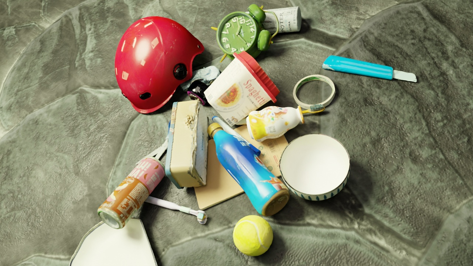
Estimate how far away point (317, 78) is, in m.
0.708
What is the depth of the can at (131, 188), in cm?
66.1
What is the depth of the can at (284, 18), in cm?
84.2
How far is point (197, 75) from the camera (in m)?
0.812
